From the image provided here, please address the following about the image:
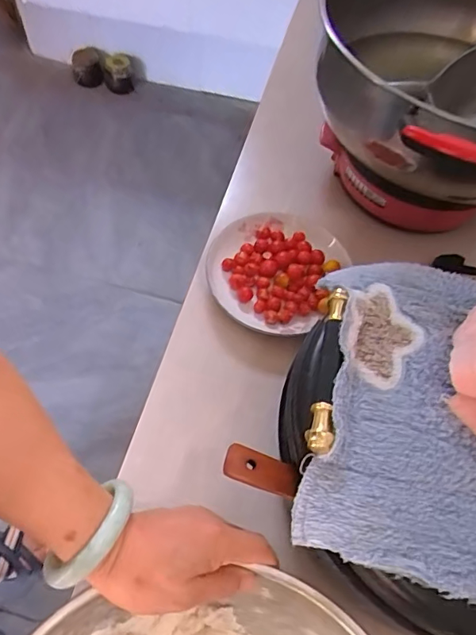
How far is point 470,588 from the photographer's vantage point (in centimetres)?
30.7

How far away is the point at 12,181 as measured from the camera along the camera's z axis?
60.19 inches

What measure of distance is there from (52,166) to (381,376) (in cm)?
146.1

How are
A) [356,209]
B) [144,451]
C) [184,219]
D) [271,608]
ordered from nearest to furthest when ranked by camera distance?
1. [271,608]
2. [144,451]
3. [356,209]
4. [184,219]

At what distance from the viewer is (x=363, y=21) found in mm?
703

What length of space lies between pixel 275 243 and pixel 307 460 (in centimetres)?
32.2

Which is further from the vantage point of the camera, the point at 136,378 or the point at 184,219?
the point at 184,219

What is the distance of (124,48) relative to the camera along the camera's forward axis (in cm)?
168.2

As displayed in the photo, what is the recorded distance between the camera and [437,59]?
2.189 feet

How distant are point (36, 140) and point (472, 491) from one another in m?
1.686

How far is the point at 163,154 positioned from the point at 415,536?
142.8 centimetres

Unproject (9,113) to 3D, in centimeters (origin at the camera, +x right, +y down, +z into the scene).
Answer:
(-77.2, -68.9, 166.0)

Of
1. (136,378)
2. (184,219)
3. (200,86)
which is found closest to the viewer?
(136,378)

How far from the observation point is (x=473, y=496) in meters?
0.334

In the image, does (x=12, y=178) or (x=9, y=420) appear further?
(x=12, y=178)

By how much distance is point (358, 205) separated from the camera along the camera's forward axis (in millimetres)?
669

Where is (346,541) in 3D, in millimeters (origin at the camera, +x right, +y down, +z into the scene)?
(70, 145, 319)

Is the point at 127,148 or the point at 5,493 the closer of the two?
the point at 5,493

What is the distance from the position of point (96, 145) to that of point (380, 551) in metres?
1.568

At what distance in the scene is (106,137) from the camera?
1600 millimetres

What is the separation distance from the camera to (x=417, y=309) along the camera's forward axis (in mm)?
415

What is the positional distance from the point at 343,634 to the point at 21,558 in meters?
0.844

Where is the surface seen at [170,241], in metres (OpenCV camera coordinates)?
(-0.200, -0.224, 1.453)
